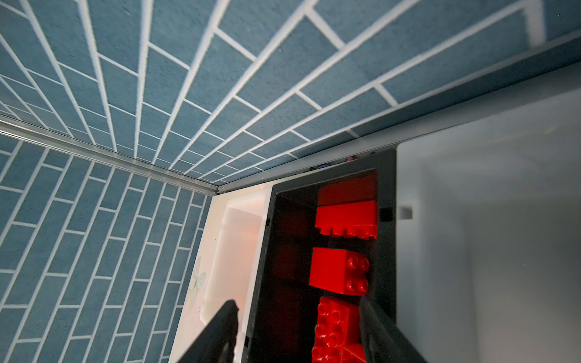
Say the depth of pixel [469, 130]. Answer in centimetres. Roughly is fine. Close to 9 centimetres.
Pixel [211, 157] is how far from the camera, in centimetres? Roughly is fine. I'd estimate 44 centimetres.
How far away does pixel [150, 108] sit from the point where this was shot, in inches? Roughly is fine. About 12 inches.
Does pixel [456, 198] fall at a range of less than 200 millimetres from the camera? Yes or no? yes
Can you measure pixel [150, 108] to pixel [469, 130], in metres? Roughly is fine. It's about 0.35 metres.
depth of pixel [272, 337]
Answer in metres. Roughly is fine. Maybe 0.17 metres.
